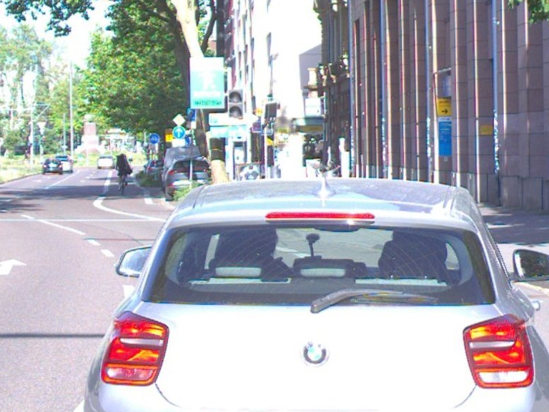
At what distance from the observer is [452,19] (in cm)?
7446

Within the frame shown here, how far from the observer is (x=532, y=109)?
5932 cm

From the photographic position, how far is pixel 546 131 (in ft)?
183

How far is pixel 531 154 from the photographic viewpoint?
59358 mm

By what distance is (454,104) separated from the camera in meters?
74.3

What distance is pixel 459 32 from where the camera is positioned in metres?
74.2

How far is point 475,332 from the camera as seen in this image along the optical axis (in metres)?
8.38

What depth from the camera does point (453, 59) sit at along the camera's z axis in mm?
74658

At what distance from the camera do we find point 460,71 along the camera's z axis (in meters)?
74.3
